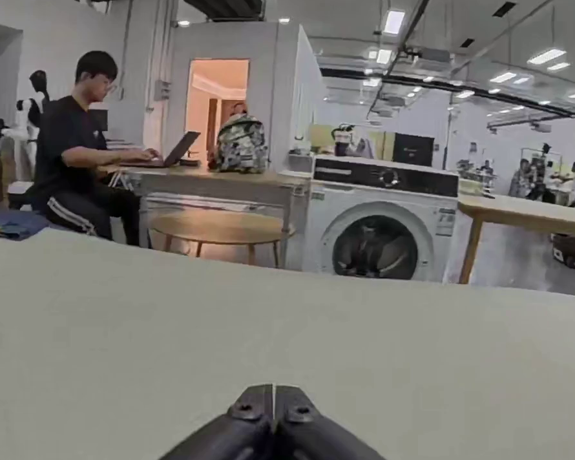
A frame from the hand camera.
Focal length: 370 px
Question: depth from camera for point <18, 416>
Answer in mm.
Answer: Looks like 314 millimetres.

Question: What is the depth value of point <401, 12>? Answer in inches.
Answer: 222.8 inches from the camera.

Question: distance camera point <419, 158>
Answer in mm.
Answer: 7668 millimetres or so.

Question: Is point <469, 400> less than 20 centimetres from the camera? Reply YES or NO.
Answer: NO

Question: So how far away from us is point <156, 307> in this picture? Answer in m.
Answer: It's roughly 0.651 metres from the lens.

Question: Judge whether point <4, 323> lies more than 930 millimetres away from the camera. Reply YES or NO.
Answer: NO

